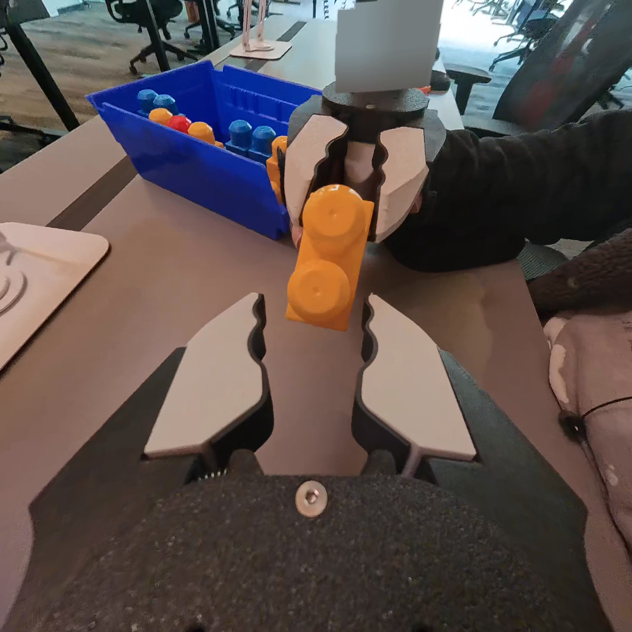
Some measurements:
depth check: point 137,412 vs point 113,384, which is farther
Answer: Point 113,384.
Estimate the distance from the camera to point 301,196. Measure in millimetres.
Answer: 135 millimeters.
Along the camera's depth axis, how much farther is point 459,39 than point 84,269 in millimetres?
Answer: 3461 millimeters.
